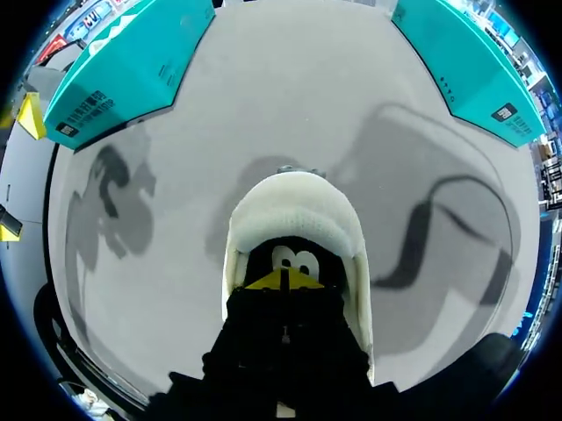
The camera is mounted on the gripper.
The surface at (327,72) lies at roughly 190 mm from the camera.
The camera is separated from the surface at (176,113) by 193 mm.
The camera is separated from the surface at (291,99) by 186 mm.
The distance separating the surface at (176,113) and the surface at (327,72) is roughly 201 mm.
Between the surface at (184,139) and the surface at (420,235), the one that comes first in depth is the surface at (420,235).
Measured point to point, the surface at (291,99) and the surface at (420,235) are 206 mm apart.
The camera is separated from the surface at (345,114) by 181 mm.
